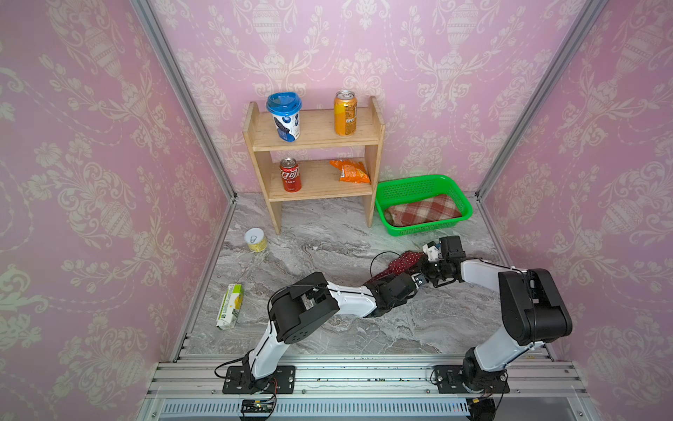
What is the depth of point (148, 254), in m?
0.746
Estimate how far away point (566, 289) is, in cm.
80.3
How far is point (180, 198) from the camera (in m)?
0.897
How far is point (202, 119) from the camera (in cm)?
97.0
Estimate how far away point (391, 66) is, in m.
0.830
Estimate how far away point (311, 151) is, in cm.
107.9
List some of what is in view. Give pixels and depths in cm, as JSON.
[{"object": "green plastic basket", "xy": [389, 192], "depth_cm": 117.2}, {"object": "red plaid skirt", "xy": [436, 207], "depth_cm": 107.2}, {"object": "wooden two-tier shelf", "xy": [321, 179], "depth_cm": 99.2}, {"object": "small black circuit board", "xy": [247, 406], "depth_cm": 74.1}, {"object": "small yellow tin can", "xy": [256, 240], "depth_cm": 100.5}, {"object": "orange snack bag", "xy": [351, 171], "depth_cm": 92.0}]
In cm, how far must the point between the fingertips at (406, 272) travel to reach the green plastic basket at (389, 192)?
38.5
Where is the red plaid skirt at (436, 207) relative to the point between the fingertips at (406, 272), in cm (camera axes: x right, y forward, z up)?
15.5, 12.6, 24.1
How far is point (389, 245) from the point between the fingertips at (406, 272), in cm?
14.2
